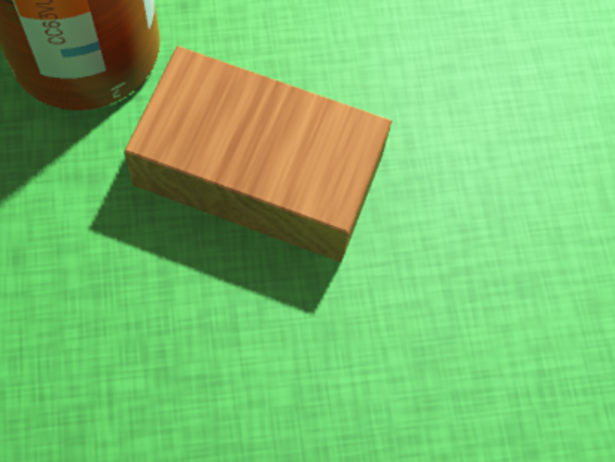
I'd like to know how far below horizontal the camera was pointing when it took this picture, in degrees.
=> 68
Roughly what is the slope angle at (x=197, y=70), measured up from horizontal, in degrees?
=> 0
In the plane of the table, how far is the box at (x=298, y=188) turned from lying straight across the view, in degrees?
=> 21
